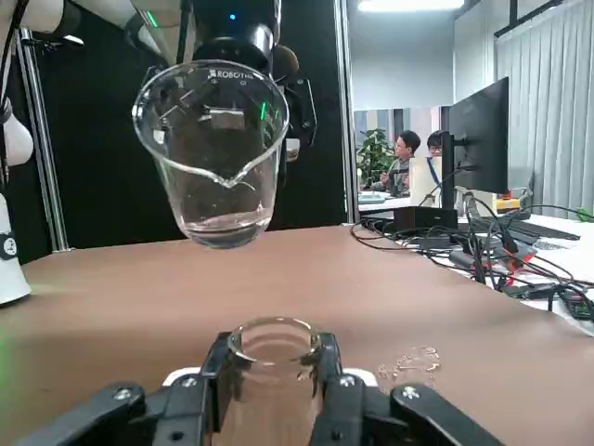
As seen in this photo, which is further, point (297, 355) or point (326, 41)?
point (326, 41)

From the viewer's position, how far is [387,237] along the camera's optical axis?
46.72 inches

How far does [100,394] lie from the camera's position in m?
0.100

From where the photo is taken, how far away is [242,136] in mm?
220

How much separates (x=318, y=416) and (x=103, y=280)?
96.4 centimetres

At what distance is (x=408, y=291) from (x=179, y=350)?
415 millimetres

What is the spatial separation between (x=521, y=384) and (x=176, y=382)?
0.396 metres

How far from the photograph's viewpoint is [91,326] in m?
0.606

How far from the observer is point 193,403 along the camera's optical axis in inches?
3.81

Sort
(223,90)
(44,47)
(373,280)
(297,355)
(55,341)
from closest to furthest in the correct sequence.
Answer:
1. (297,355)
2. (223,90)
3. (55,341)
4. (373,280)
5. (44,47)

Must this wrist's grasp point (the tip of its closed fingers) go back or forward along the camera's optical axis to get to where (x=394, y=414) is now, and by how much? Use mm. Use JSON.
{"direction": "back", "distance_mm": 57}

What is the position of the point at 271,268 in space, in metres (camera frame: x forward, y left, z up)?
(0.905, 0.067, -0.112)

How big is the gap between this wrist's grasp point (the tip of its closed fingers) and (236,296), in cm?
57.5

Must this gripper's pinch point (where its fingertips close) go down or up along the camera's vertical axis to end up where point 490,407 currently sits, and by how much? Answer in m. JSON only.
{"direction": "down", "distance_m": 0.120}

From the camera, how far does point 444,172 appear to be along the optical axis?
4.171 feet

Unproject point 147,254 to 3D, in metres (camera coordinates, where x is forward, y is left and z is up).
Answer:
(1.216, 0.513, -0.101)

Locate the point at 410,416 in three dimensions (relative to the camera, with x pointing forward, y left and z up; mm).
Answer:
(93, -29, -50)

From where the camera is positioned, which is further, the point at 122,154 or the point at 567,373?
the point at 122,154

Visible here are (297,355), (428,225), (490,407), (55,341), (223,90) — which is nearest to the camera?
(297,355)

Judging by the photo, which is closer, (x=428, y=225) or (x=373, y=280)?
(x=373, y=280)

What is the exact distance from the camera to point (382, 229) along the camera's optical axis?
1.265m

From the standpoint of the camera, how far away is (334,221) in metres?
1.533

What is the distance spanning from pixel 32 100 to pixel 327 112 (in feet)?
3.572

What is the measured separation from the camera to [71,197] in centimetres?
137.3

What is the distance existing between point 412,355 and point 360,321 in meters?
0.117

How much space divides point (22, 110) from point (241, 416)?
1.555 metres

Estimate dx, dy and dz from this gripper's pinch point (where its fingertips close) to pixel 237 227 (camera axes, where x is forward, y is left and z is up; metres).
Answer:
(0.078, 0.031, 0.053)
